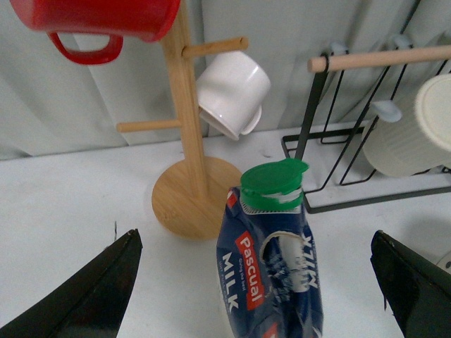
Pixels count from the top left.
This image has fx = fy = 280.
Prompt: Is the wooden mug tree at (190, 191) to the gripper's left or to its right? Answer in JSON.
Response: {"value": "left"}

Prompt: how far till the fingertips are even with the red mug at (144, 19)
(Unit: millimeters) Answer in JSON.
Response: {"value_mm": 97}

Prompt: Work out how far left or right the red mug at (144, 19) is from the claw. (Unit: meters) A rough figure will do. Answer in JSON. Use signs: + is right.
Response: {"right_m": -0.05}

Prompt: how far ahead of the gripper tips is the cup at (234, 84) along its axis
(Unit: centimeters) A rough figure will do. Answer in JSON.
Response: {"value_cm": 19}

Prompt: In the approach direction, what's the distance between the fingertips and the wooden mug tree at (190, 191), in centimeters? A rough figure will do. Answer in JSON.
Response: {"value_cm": 23}

